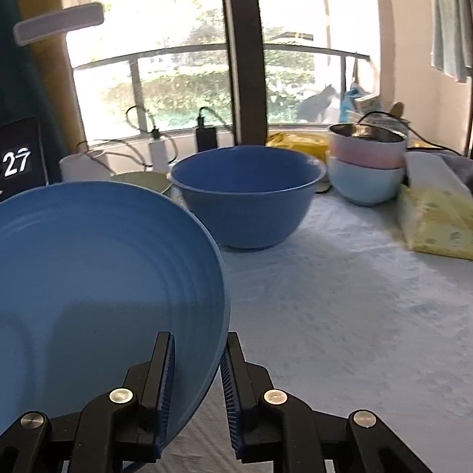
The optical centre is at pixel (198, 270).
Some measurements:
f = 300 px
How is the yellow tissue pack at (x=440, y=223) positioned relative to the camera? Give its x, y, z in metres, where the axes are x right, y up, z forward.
(0.271, 0.043, 0.241)

